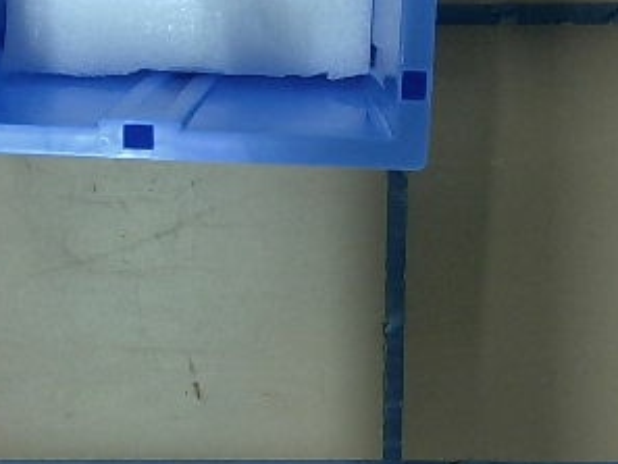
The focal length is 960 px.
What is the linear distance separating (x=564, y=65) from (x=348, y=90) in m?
0.115

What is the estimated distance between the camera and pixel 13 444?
1.676 feet

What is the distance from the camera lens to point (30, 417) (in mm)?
507

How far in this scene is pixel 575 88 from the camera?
466 millimetres

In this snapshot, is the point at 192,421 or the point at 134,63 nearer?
the point at 134,63

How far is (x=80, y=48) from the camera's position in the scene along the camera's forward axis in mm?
424

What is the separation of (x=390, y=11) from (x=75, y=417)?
0.277 meters

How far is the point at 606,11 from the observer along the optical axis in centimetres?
45.6

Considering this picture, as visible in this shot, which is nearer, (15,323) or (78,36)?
(78,36)

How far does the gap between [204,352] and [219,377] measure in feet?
0.050

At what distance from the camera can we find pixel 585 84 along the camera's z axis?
0.465m

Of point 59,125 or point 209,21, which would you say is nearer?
point 59,125

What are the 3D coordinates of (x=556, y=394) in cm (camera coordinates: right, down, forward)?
(12.7, 8.3, 50.7)

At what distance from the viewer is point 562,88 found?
1.529 ft

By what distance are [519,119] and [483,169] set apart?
3.0 cm

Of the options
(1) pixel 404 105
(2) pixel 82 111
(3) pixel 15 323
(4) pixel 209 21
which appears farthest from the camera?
(3) pixel 15 323

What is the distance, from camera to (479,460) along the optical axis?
0.516 metres

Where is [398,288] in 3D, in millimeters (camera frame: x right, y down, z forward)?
(45, 28, 491)

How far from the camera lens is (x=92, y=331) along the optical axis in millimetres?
495

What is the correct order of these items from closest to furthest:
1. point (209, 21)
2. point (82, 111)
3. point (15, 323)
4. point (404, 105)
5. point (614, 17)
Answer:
point (404, 105), point (82, 111), point (209, 21), point (614, 17), point (15, 323)

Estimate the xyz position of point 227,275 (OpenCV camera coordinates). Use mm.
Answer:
(-41, 22, 488)

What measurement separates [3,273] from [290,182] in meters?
0.153

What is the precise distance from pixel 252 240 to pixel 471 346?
0.407 feet
